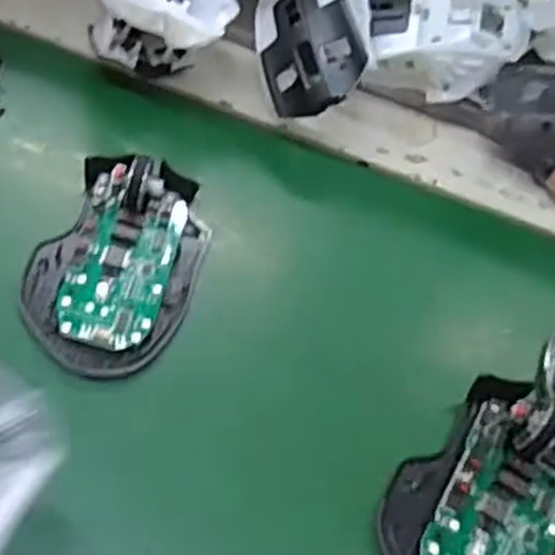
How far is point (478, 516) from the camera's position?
32.5cm

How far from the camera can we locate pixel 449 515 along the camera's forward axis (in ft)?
1.058

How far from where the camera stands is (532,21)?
0.440m

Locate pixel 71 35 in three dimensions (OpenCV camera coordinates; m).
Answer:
(-0.119, -0.138, 0.433)

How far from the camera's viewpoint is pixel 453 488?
0.328 metres

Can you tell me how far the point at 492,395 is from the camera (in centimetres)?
35.2

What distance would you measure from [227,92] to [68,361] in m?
0.194

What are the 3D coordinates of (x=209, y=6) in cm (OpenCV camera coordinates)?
(-3.7, -14.0, 40.6)

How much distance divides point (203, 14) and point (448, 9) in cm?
12.5

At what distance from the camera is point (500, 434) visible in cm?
34.0

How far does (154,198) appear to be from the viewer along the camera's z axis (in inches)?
14.49

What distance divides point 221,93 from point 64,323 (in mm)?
180

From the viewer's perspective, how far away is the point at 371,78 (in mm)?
438

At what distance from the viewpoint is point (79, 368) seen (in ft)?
1.054

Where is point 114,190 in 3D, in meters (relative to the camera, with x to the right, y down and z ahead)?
(-0.078, -0.041, 0.361)

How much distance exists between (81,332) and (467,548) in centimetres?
17.7
